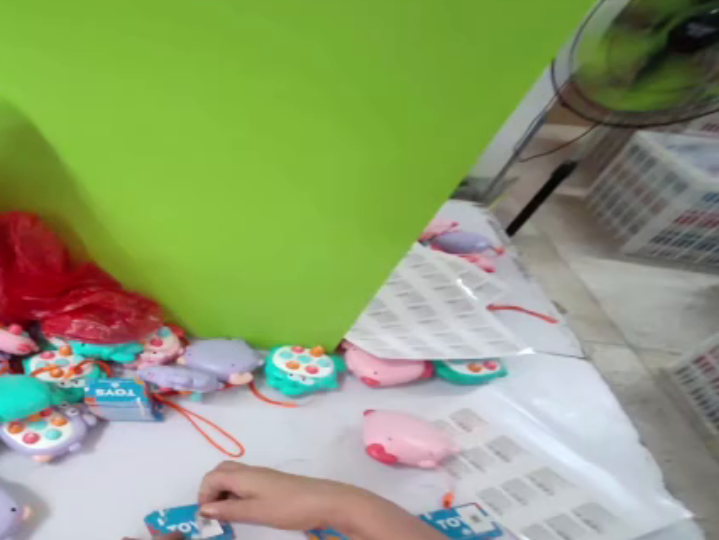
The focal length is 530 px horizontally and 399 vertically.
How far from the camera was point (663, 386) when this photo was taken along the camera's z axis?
2.252 m

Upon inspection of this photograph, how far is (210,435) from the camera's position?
1.593 ft

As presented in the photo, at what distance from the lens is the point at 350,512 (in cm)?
34.6

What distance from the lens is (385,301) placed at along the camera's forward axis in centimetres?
76.5

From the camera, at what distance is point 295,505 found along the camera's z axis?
0.350 m

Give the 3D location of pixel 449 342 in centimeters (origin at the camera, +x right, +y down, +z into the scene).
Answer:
(10.0, 11.1, 70.7)

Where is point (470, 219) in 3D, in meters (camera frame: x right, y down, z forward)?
(0.174, -0.107, 1.197)

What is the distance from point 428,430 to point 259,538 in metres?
0.230

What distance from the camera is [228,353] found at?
0.583 m

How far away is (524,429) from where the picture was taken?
637 mm

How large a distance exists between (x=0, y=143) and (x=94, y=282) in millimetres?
190

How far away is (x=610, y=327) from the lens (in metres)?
2.504

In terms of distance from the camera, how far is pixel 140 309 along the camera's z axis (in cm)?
54.4

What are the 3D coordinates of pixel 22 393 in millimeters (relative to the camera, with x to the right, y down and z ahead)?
(-276, 128, 391)
